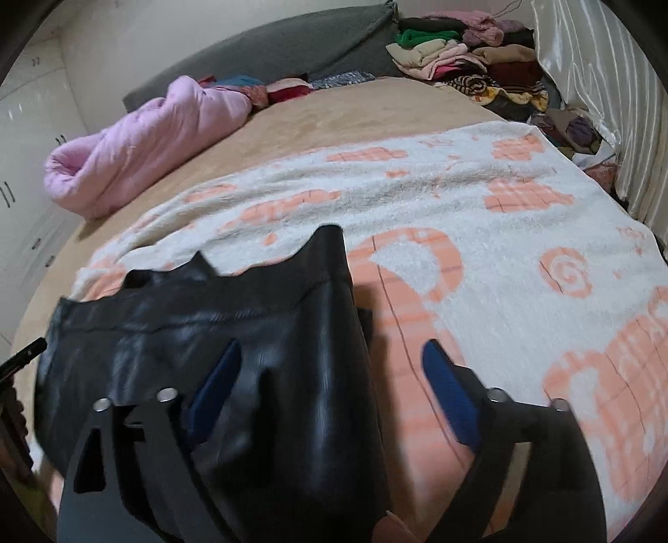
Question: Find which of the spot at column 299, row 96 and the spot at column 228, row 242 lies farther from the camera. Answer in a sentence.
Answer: Of the spot at column 299, row 96 and the spot at column 228, row 242, the more remote from the camera is the spot at column 299, row 96.

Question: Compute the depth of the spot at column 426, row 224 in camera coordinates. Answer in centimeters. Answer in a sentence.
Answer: The spot at column 426, row 224 lies at roughly 24.1 cm from the camera.

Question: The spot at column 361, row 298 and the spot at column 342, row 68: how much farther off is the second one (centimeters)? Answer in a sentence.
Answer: Along the optical axis, the spot at column 342, row 68 is offset behind the spot at column 361, row 298 by 105.2 cm.

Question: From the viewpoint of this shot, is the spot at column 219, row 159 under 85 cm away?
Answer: yes

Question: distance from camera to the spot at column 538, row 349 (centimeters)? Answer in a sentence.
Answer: The spot at column 538, row 349 sits 13.1 cm from the camera.

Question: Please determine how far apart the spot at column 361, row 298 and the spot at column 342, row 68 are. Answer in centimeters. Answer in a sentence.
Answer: The distance of the spot at column 361, row 298 from the spot at column 342, row 68 is about 170.8 cm.

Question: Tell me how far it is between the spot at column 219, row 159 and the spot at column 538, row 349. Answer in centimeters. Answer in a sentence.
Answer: Going straight from the spot at column 219, row 159 to the spot at column 538, row 349 covers 75.1 cm.

